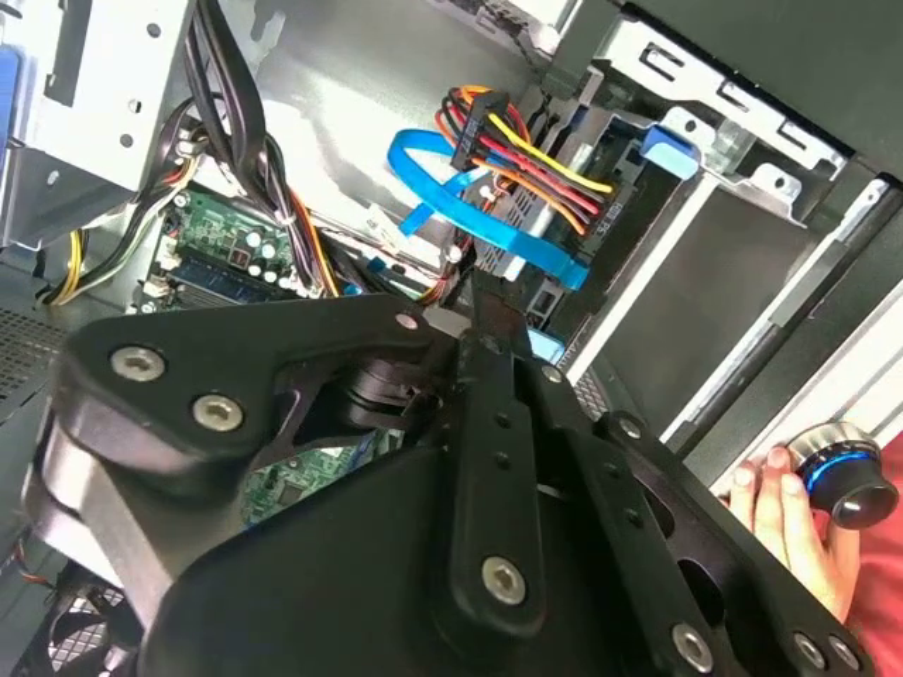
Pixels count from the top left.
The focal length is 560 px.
will need to grip the knob, how wide is it
(Unit: centimetres)
Answer: 5.4
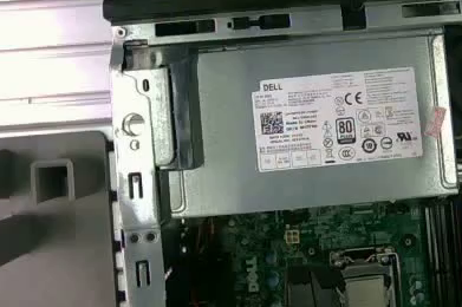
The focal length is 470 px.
will need to grip the power supply, how wide is it
(Unit: centimetres)
Answer: 7.8
